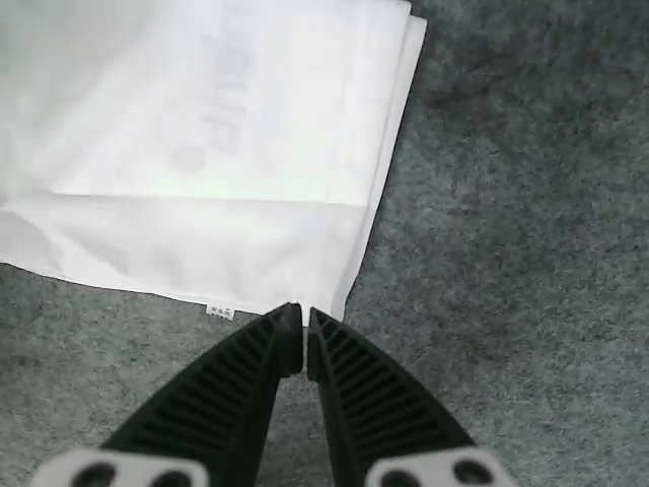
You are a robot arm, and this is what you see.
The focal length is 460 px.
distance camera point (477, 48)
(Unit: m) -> 0.187 m
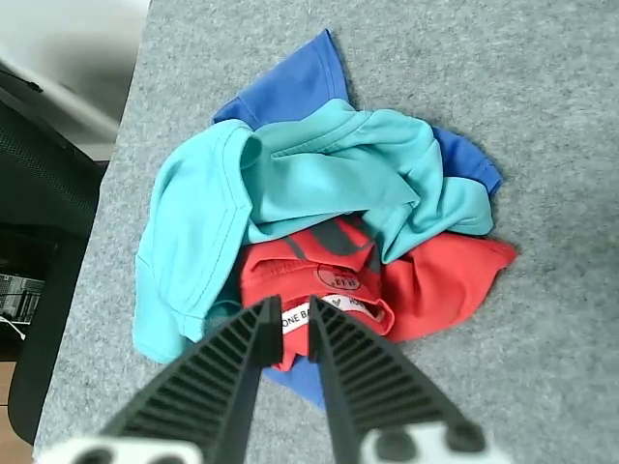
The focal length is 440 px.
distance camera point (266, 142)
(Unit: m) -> 0.271 m
